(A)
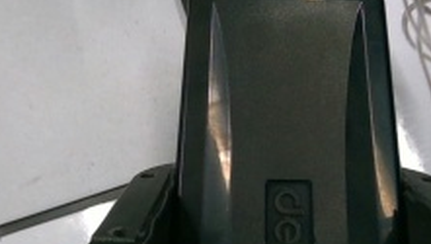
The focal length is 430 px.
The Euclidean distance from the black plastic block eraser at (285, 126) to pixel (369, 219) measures 2.4 centimeters.
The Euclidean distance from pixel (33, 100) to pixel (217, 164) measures 9.1 centimeters.
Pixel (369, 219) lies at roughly 7.5 centimeters from the camera.
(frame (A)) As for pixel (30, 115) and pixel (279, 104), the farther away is pixel (30, 115).
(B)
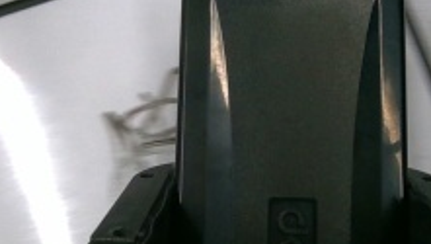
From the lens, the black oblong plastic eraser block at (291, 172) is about 7.6 centimeters away.
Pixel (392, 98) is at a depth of 7.8 centimeters.
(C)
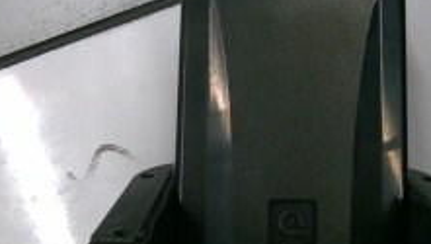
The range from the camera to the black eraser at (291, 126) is 7.8 centimeters.
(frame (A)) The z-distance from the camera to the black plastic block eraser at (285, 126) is 8.4 centimeters.
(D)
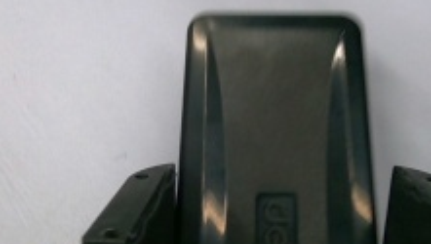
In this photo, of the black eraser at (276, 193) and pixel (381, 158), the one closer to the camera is the black eraser at (276, 193).
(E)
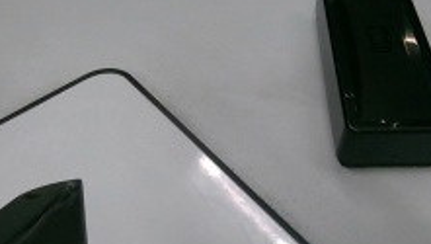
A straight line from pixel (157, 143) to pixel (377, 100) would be 10.6 centimeters long.
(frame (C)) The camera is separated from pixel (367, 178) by 7.6 centimeters.
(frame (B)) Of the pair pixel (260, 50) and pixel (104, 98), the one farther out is pixel (104, 98).
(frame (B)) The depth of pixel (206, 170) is 7.7 centimeters.
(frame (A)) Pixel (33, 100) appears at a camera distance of 14.7 centimeters.
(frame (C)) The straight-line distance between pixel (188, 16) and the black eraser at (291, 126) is 2.9 centimeters.
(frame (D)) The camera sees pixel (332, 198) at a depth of 7.9 centimeters.
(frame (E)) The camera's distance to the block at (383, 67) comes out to 20.1 centimeters.
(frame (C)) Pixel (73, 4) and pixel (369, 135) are 9.4 centimeters apart.
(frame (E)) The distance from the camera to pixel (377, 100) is 18.7 centimeters.
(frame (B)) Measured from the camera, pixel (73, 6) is 12.5 centimeters away.
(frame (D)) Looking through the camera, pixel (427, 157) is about 13.2 centimeters away.
